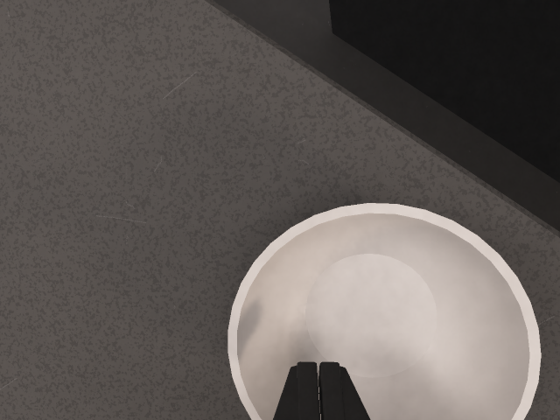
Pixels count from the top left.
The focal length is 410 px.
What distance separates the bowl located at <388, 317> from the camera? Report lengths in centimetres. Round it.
About 16 cm.
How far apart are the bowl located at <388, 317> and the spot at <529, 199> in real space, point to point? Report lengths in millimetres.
Straight line: 893 mm.
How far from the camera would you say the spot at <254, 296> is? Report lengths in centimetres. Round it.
Its depth is about 14 cm.
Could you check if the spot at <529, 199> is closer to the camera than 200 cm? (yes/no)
Yes.
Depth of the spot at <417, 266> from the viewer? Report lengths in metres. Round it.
Roughly 0.15 m from the viewpoint.
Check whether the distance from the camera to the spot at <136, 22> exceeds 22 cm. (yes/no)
No.
